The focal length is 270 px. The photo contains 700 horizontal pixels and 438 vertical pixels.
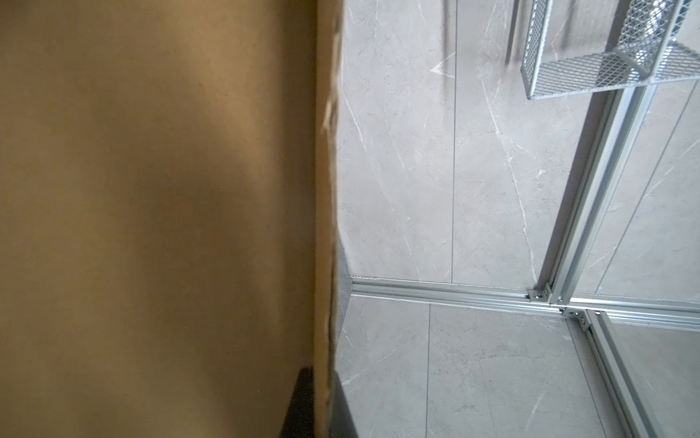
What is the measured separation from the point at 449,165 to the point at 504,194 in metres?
0.106

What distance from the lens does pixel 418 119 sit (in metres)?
0.452

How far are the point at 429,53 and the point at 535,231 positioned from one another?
350 mm

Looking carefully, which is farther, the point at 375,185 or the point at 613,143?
the point at 375,185

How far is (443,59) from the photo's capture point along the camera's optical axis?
0.399m

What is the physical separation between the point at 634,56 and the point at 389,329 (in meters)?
0.542

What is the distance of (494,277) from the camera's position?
0.619 metres

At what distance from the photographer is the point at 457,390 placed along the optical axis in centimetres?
52.6

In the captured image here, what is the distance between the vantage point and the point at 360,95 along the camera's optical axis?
17.62 inches

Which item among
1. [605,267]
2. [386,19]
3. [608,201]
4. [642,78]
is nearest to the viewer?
[642,78]

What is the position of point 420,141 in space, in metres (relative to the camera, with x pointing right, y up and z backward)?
(0.113, 0.119, -0.472)

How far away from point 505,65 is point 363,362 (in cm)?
54.8

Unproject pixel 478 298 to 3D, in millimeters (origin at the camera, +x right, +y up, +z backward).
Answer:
(279, -165, -634)

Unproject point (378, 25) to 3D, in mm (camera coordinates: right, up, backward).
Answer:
(37, 248, -389)

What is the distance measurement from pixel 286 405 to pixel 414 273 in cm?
59.2

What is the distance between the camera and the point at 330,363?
0.072 m

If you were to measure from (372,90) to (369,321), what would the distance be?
0.471m

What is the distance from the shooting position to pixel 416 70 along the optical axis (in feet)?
1.352

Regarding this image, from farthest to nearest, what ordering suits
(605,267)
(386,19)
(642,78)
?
(605,267) > (386,19) > (642,78)

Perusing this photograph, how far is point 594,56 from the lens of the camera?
1.122ft

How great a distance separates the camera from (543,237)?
20.99 inches

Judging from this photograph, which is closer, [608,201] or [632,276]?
[608,201]

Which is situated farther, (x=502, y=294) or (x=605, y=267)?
(x=502, y=294)
